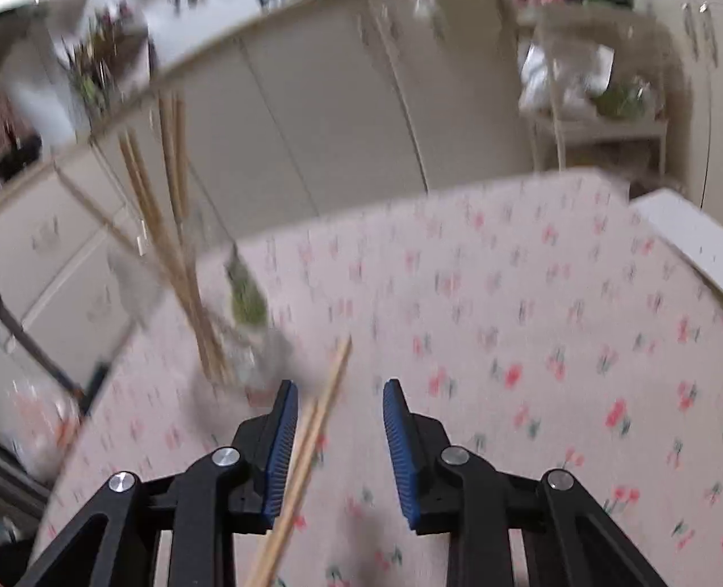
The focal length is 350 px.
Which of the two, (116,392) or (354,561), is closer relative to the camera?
(354,561)

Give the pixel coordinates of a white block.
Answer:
(708, 260)

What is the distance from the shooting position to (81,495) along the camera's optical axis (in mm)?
169

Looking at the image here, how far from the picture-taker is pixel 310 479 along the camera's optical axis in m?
0.162

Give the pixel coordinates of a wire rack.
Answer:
(593, 96)

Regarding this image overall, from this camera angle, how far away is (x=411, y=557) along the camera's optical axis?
0.117 meters

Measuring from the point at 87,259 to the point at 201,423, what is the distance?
3.936 feet

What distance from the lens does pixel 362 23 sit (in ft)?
2.340

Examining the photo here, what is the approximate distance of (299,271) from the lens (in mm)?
309

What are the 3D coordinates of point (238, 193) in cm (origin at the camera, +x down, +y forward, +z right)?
(-34.5, 111.1, -41.7)

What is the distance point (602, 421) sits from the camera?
13.2 centimetres

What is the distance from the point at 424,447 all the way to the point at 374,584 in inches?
3.56

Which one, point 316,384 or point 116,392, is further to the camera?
point 116,392

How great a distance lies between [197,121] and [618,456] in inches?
47.83

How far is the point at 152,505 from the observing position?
59 millimetres

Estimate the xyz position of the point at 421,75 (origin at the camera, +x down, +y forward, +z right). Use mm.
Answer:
(-583, 796, 168)

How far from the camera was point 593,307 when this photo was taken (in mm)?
181

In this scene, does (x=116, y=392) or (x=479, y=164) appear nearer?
(x=116, y=392)

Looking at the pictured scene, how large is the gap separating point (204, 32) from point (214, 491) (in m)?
1.761
